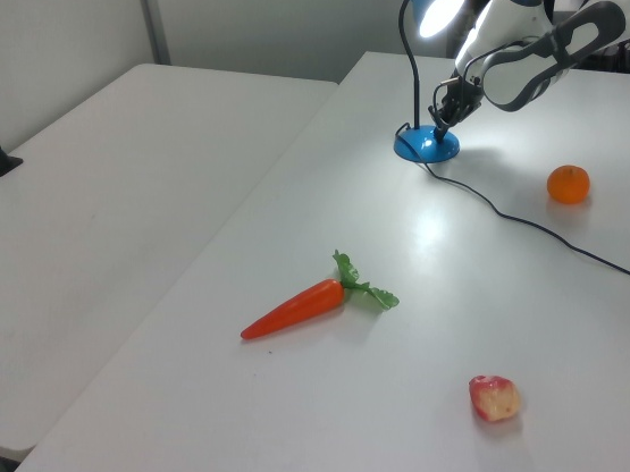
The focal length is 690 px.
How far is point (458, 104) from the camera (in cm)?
134.5
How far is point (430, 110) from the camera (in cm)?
134.1
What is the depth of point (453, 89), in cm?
130.5
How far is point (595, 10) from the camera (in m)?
0.99
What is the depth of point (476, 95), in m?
1.30
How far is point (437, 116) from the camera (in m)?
1.34
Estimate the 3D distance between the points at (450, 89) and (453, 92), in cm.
1.1
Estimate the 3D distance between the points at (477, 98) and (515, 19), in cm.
19.1
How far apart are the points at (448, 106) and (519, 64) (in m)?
0.26
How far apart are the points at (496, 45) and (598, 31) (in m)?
0.22
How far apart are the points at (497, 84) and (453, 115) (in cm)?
24.6
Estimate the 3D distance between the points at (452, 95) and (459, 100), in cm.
1.6
